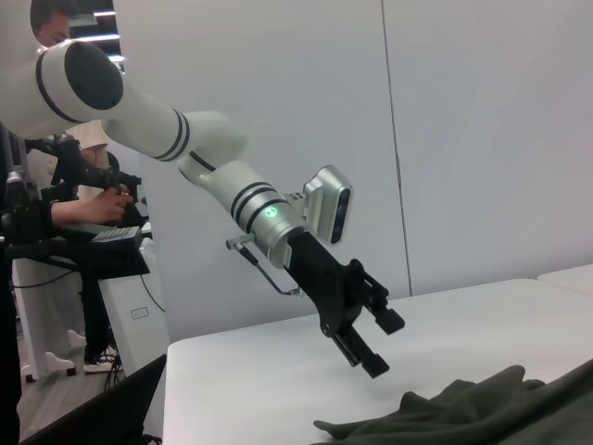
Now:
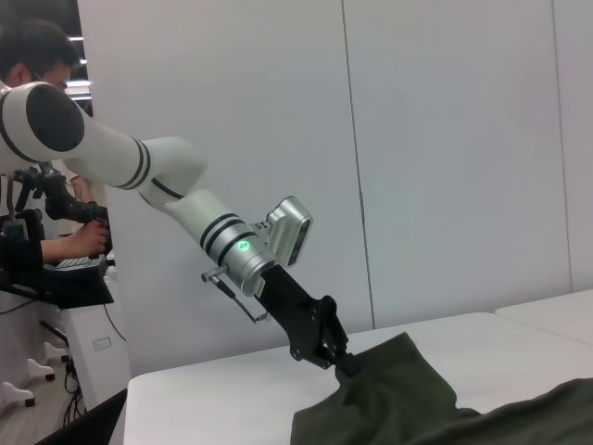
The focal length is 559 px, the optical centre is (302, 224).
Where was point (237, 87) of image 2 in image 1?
[269, 50]
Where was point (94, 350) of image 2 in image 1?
[132, 320]
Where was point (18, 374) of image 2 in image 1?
[59, 344]
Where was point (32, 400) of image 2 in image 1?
[73, 370]
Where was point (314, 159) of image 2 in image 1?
[349, 123]
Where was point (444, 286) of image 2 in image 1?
[483, 252]
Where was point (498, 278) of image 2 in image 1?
[541, 244]
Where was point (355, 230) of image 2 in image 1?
[391, 196]
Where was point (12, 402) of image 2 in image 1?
[54, 371]
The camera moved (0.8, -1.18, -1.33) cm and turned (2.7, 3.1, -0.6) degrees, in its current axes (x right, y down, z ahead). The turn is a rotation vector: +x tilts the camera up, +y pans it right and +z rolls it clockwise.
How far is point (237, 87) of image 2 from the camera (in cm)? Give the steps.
In image 1: (269, 50)
Lens distortion: small
With the camera's turn undone = (269, 50) rotated by (-2.7, -3.1, 0.6) degrees = (241, 77)
Shift in y = 77 - 87 = -10 px
Pixels from centre = 77 - 224 = -147 px
Depth = (focal length · move down - pixels from centre · move ahead) / shift = (559 · (-1.18) - (-147) · (-1.33)) / (-10) = (-659.62 - 195.51) / (-10) = -855.13 / (-10) = 85.5 cm
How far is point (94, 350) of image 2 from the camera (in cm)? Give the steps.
In image 1: (132, 320)
Lens distortion: small
With the camera's turn undone = (132, 320) rotated by (-2.7, -3.1, 0.6) degrees = (95, 347)
Shift in y = 347 - 350 = -3 px, too small to triangulate
Depth by eye ≈ 157.5 cm
